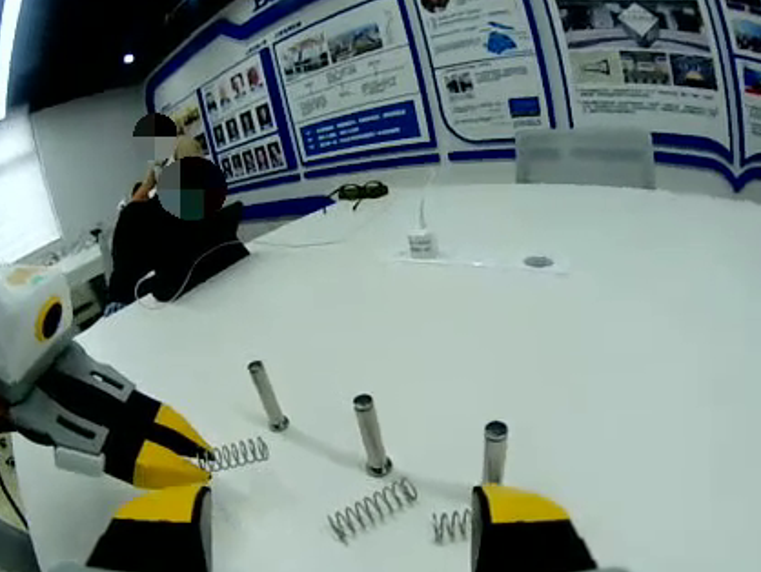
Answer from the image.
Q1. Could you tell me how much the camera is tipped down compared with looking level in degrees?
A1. 22

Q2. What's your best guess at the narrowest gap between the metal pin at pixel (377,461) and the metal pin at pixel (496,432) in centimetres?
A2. 6

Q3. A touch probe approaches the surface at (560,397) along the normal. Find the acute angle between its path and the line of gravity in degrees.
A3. 0

